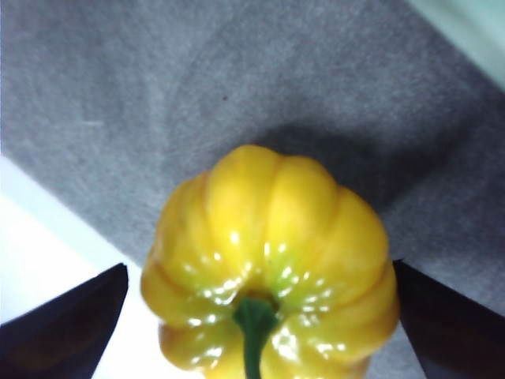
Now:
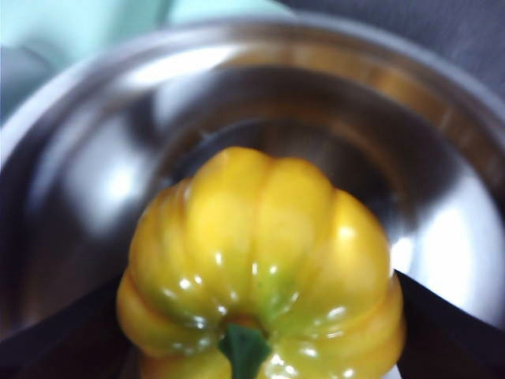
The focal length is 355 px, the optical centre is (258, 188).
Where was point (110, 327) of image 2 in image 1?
on the gripper
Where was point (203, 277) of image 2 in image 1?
moved
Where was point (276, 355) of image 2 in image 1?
moved
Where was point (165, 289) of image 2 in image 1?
moved
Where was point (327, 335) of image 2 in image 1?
moved
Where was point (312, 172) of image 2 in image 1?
moved
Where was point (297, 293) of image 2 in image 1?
moved
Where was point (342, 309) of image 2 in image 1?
moved
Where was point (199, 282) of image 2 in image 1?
moved
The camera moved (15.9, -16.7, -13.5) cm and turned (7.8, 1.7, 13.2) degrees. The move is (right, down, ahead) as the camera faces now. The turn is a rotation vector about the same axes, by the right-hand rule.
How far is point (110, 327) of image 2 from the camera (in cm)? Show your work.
Same point in image 1: it moves with the camera, so can't triangulate
Depth ≈ 9.6 cm
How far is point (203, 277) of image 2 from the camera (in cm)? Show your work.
Same point in image 1: it moved, so can't triangulate
Depth ≈ 7.4 cm
